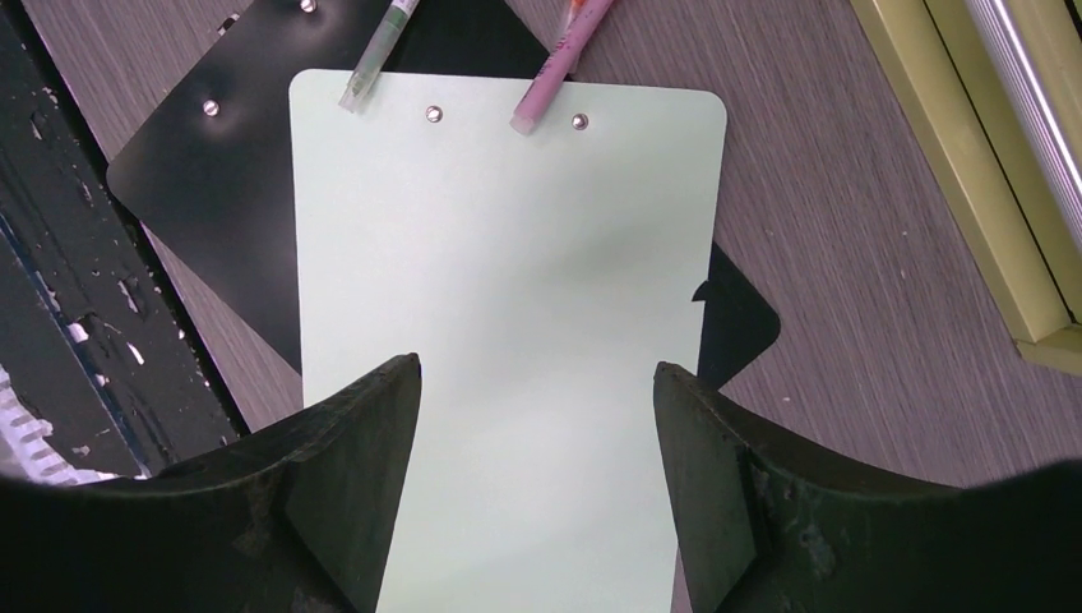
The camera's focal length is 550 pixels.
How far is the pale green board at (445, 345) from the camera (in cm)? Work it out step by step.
Actual size ≈ 21.7 cm
Endpoints: (303, 339), (696, 357)
Apparent size = √((696 - 303)² + (357 - 339)²) = 393 px
Distance from the camera = focal length · actual size / apparent size = 550 · 21.7 / 393 = 30.4 cm
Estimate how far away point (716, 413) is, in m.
0.104
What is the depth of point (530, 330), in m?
0.301
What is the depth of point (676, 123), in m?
0.276
